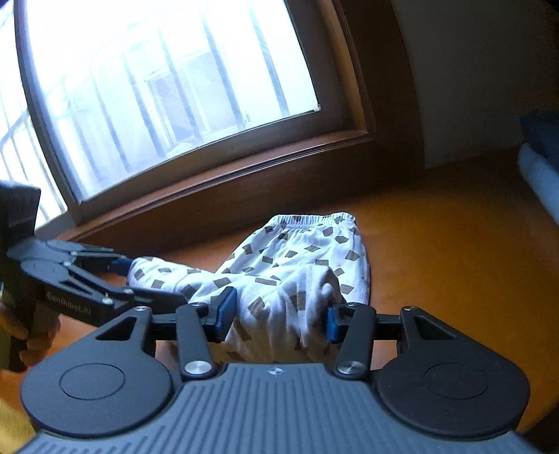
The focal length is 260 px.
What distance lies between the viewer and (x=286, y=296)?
4.96 inches

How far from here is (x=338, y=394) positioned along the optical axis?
0.048 m

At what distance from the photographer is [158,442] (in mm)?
32

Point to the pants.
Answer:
(307,251)

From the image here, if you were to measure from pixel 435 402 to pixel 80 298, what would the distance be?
0.176 m

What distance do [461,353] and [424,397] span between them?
2.2 cm

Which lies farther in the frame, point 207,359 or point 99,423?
point 207,359

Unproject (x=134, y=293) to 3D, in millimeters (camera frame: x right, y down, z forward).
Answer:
(-92, 38, 147)

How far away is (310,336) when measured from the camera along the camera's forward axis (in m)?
0.114

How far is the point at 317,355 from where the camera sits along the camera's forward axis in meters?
0.118

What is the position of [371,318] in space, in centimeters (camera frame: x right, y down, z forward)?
(3.2, 3.0, 8.4)

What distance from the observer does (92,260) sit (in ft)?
0.640

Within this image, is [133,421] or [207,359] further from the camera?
[207,359]

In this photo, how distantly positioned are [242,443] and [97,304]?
0.447 feet

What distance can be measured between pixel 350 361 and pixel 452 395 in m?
0.029

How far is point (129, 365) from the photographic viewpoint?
0.169 feet

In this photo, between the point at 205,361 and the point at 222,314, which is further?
the point at 222,314

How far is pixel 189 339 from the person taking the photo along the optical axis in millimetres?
70
